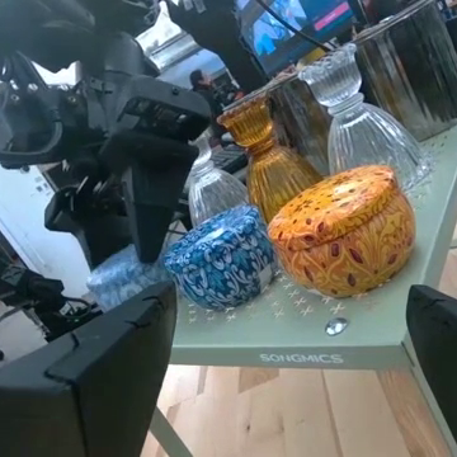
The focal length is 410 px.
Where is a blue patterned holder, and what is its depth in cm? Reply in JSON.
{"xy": [221, 259], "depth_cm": 22.4}
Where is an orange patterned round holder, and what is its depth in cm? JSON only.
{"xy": [343, 229], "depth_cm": 18.2}
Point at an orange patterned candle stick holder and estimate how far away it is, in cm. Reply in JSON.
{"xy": [283, 173], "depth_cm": 29.5}
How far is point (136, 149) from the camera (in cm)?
27.0
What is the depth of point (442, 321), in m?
0.089
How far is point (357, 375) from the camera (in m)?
0.359
